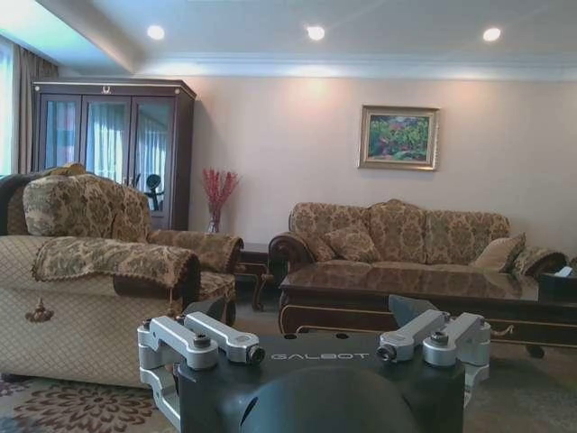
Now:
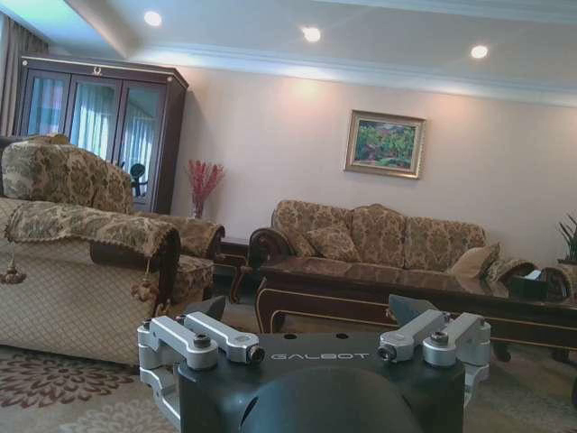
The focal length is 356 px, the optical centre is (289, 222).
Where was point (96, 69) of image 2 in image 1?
[105, 87]
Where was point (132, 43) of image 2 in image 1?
[138, 58]
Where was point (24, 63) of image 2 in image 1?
[37, 89]
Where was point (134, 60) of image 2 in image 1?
[141, 75]
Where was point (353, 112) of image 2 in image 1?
[364, 107]
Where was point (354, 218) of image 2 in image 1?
[372, 216]
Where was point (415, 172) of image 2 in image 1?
[431, 164]
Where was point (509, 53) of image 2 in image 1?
[524, 33]
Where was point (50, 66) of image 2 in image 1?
[61, 89]
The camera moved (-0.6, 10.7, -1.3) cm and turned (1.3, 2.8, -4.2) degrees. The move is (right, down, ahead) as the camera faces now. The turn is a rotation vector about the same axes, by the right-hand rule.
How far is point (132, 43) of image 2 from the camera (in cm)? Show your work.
Match in image 1: (138, 58)
Lens distortion: small
Without the rotation = (138, 58) rotated by (-1.3, -2.8, 4.2) degrees = (131, 53)
Shift in y = 53 - 43 = 10 px
Pixels from centre = 53 - 222 = -169 px
Depth = (focal length * move down - pixels from centre * move ahead) / shift = (356 * 10.7 - (-169) * (-1.3)) / 10 = (3809.2 - 219.7) / 10 = 3589.5 / 10 = 358.9 cm
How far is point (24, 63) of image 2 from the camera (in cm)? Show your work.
Match in image 1: (37, 89)
Lens distortion: small
Without the rotation = (37, 89) rotated by (-1.3, -2.8, 4.2) degrees = (23, 74)
Shift in y = 74 - 63 = 11 px
Pixels from centre = 74 - 222 = -148 px
Depth = (focal length * move down - pixels from centre * move ahead) / shift = (356 * 10.7 - (-148) * (-1.3)) / 11 = (3809.2 - 192.4) / 11 = 3616.8 / 11 = 328.8 cm
